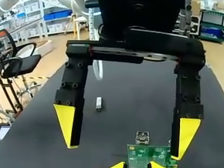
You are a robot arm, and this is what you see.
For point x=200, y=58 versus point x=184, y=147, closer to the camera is point x=184, y=147.
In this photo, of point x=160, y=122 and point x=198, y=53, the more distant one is point x=160, y=122.
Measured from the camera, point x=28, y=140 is 0.397 m away.
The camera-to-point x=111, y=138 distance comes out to 0.374 m.
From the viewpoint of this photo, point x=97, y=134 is 0.389 m away.
